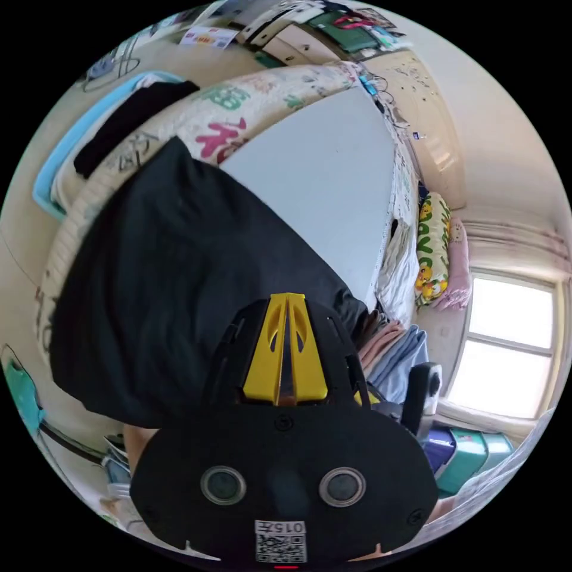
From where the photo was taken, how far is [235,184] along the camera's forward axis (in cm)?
16.1

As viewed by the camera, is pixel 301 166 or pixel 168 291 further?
pixel 301 166

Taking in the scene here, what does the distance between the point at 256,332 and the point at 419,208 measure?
5.446ft

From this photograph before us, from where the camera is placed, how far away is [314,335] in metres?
0.09

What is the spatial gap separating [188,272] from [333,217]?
26.5cm

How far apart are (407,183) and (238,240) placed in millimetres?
1234

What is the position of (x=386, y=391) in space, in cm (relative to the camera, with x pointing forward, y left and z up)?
(35.0, -25.8, -26.1)

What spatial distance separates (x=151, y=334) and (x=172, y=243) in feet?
0.30

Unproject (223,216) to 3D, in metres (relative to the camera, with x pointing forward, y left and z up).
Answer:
(0.158, 0.069, 0.080)

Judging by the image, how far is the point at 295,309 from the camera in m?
0.11

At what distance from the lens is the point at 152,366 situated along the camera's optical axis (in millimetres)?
127

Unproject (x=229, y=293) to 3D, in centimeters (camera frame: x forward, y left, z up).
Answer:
(17.6, 6.5, -0.1)

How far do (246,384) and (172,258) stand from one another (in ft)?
0.45

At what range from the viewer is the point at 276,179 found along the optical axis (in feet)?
0.67

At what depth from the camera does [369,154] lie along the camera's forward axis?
401mm

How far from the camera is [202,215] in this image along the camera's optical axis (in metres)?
0.14

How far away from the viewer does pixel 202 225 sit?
14.7 centimetres

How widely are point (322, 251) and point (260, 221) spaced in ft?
0.42

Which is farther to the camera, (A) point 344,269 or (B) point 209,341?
(A) point 344,269

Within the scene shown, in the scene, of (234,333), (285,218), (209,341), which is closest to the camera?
(234,333)

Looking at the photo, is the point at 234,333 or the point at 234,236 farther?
the point at 234,236

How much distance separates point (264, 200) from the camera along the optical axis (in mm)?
195

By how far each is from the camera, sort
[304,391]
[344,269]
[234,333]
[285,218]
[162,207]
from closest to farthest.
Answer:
[304,391] < [234,333] < [162,207] < [285,218] < [344,269]
